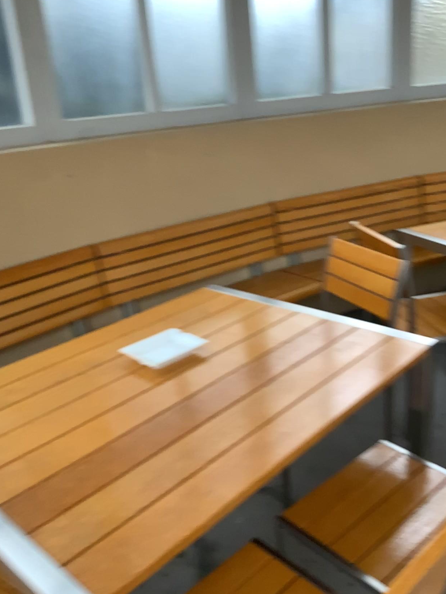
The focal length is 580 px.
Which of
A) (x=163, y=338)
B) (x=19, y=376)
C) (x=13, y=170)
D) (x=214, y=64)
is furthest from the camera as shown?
(x=214, y=64)

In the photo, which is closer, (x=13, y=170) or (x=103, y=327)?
(x=103, y=327)

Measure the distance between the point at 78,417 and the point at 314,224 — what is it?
2375mm

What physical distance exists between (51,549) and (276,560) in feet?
2.56

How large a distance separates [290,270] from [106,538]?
2387 millimetres

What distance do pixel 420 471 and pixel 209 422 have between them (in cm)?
62

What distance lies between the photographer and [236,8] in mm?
3066

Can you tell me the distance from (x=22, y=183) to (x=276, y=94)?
63.4 inches

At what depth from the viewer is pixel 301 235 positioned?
11.3 feet

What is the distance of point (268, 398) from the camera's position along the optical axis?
4.61 ft

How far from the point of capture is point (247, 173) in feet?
10.6

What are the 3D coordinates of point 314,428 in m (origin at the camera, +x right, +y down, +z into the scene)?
(0.20, 0.29, 1.30)

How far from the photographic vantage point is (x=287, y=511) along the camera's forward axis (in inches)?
59.1

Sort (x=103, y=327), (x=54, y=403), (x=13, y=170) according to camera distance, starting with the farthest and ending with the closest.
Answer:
(x=13, y=170)
(x=103, y=327)
(x=54, y=403)

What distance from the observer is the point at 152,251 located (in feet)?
9.50

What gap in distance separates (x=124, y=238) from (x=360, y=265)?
1.21 metres

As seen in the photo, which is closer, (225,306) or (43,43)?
(225,306)

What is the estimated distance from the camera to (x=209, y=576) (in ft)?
4.18

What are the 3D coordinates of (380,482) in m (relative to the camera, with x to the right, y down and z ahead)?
(0.41, 0.48, 1.52)

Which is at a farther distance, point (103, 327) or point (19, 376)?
point (103, 327)

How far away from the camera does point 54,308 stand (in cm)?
258

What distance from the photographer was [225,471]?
1167 mm

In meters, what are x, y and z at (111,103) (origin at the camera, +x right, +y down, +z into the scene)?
(-0.55, -0.96, 2.84)
